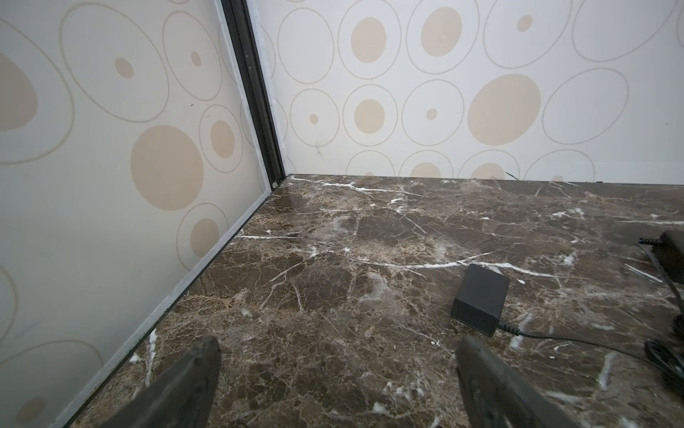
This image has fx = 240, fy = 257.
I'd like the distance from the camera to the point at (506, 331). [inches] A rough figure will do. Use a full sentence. The depth of the point at (506, 331) is 8 in.
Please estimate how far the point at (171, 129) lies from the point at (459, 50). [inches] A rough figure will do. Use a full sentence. As the crow flies, the point at (171, 129) to the point at (459, 50) is 17 in.
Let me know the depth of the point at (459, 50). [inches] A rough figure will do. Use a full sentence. In camera coordinates, the point at (459, 50) has a depth of 15 in.
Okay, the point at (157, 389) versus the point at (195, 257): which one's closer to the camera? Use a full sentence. Of the point at (157, 389) and the point at (195, 257), the shallower in depth is the point at (157, 389).
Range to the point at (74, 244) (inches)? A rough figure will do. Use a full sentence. Along the camera's viewing axis, the point at (74, 244) is 9 in out.
